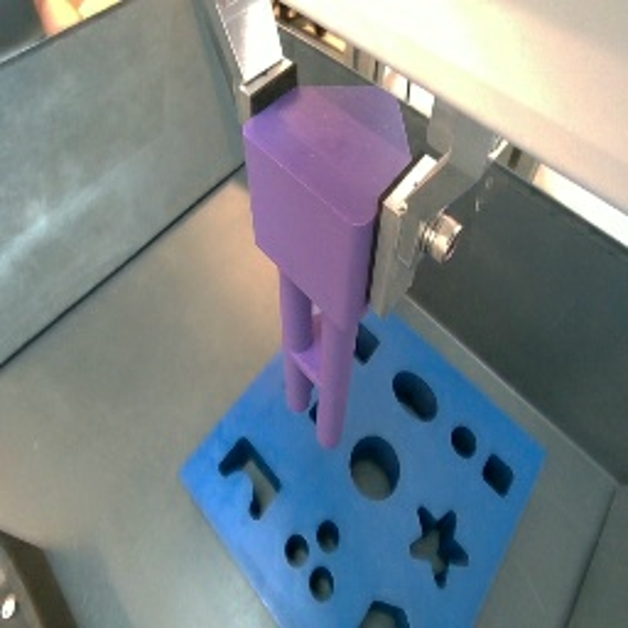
The photo places the point at (589, 513) at a depth of 36 centimetres.
The photo places the point at (55, 430) at a depth of 39 centimetres.
The photo places the point at (383, 180) at a depth of 12 centimetres.
The photo places the point at (290, 575) at a depth of 29 centimetres.
